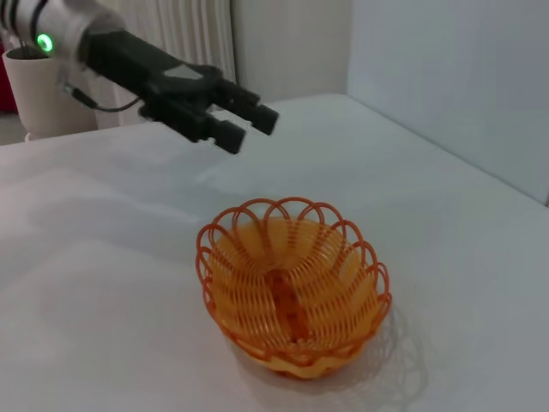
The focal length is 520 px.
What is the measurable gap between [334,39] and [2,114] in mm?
2031

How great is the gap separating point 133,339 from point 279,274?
0.381ft

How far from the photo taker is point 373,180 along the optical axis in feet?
1.84

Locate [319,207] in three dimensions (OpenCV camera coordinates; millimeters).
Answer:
(36, 0, 480)

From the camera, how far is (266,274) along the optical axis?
40.3 centimetres

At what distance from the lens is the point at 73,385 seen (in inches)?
12.91

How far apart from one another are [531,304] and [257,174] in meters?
0.31

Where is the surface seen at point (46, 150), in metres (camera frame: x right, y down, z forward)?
(-0.294, -0.071, 0.661)

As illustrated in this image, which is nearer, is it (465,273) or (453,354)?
(453,354)

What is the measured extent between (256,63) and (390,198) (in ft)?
4.03

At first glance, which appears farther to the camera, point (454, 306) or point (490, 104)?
point (490, 104)

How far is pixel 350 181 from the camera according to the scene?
0.56 metres

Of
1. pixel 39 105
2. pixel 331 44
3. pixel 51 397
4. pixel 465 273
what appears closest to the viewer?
pixel 51 397

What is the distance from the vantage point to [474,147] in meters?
0.58

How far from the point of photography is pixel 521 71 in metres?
0.51

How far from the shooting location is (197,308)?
387 millimetres

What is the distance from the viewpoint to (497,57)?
52.8 centimetres

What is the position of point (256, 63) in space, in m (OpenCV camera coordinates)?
(-0.074, -0.452, 1.644)

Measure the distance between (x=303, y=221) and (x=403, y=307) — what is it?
0.10 metres

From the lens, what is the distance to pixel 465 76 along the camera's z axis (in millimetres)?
574

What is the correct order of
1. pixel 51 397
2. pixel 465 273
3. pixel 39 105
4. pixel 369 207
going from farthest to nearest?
pixel 39 105 → pixel 369 207 → pixel 465 273 → pixel 51 397

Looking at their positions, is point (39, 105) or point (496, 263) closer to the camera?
point (496, 263)

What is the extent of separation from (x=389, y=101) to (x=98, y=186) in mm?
399
